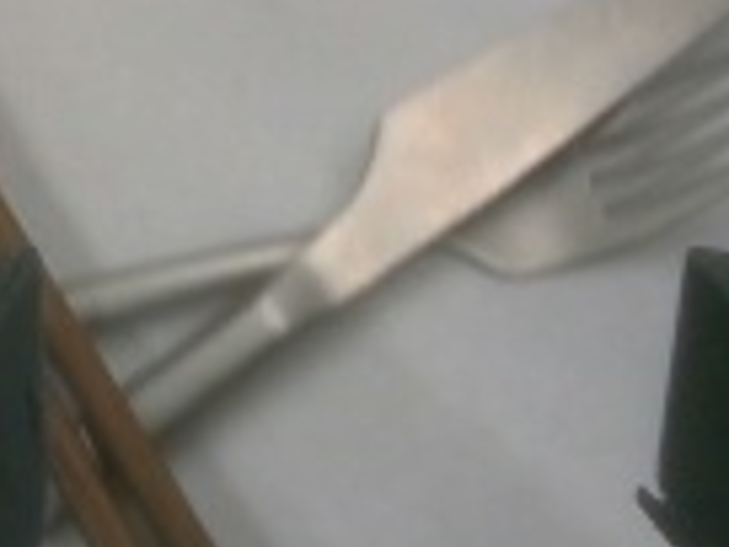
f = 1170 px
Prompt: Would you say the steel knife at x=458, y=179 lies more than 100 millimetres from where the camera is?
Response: Yes

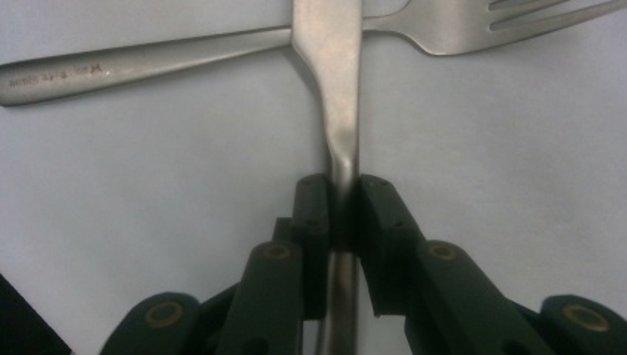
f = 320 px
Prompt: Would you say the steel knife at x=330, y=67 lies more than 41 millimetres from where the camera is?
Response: Yes

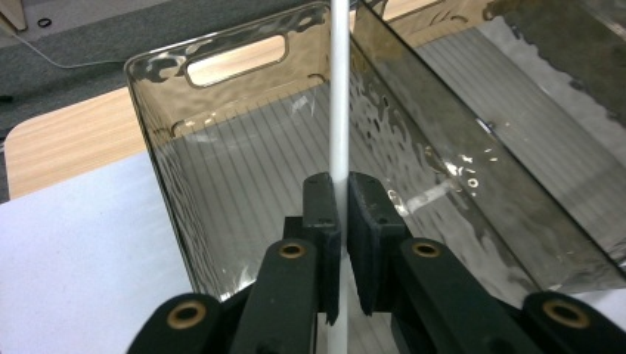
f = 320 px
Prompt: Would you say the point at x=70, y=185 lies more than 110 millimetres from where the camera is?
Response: Yes

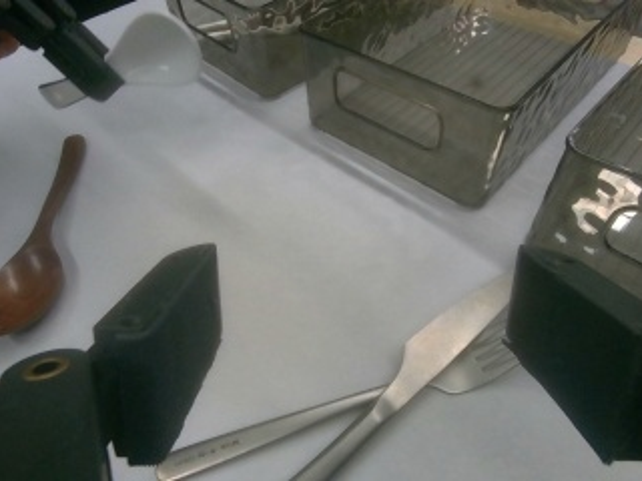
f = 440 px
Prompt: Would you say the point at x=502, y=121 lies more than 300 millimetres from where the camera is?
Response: No

